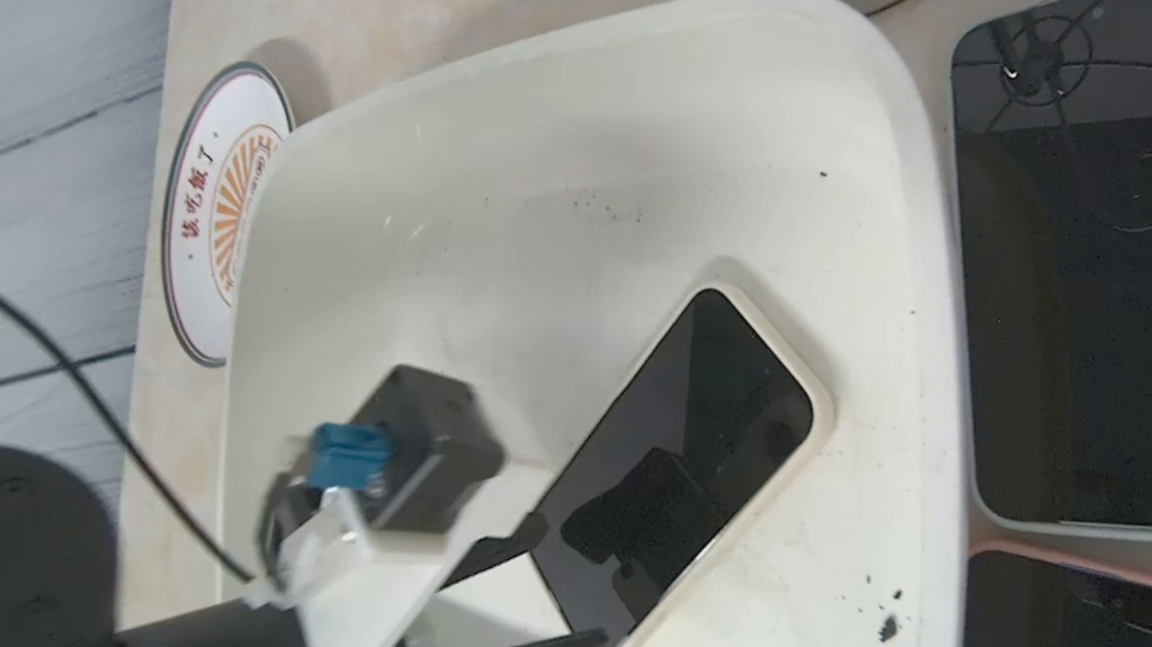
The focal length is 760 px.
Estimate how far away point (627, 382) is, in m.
0.33
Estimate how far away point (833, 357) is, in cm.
27.1
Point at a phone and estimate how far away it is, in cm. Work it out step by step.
Position in the image: (713, 416)
Edge pixels: (602, 417), (732, 523)
Size in pixels = √((732 − 602)² + (523 − 417)²) = 168 px
Real size ≈ 6.5 cm
Depth = focal length × real size / size in pixels = 760 × 6.5 / 168 = 29.4 cm
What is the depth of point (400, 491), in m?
0.19
